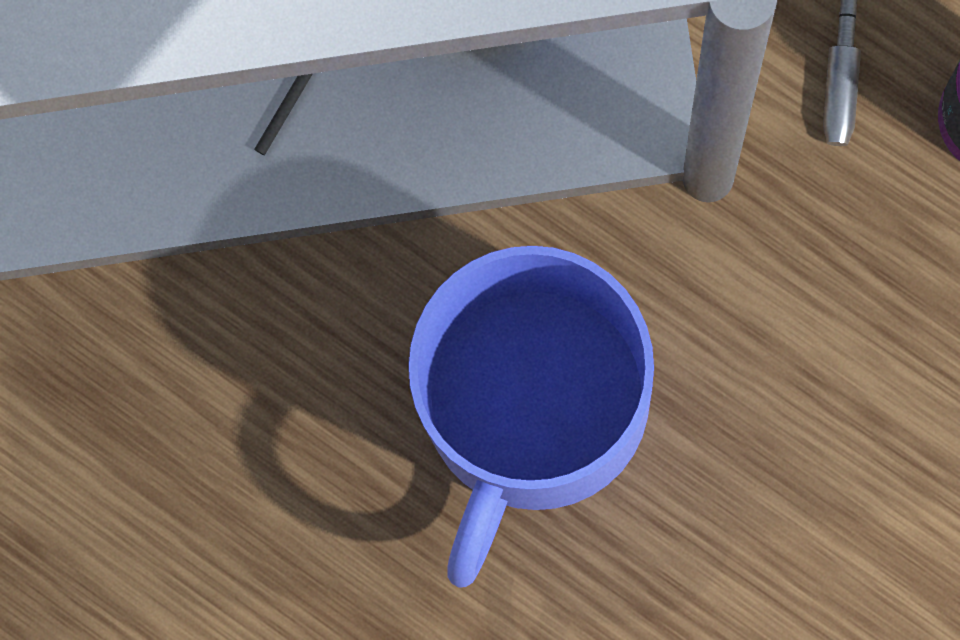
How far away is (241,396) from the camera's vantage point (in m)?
1.166

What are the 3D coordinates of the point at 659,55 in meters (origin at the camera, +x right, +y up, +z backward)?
(0.068, 0.101, -1.160)

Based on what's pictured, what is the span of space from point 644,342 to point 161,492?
8.30 inches

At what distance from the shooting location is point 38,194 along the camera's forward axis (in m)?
1.162

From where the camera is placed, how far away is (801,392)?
1157 mm

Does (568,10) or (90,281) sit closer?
(568,10)

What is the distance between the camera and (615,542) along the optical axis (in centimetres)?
115.2

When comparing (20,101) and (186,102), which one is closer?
(20,101)

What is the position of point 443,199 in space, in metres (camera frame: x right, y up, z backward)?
(-0.014, 0.046, -1.155)

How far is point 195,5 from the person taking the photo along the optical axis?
0.894 metres

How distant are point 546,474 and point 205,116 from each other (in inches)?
7.42

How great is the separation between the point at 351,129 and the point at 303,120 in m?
0.019

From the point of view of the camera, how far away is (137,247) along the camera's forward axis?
3.797ft

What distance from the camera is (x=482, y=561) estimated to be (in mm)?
1121

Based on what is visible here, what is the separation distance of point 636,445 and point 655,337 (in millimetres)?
49

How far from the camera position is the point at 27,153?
1.164 meters

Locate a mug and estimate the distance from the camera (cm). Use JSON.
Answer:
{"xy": [529, 386], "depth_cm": 115.8}
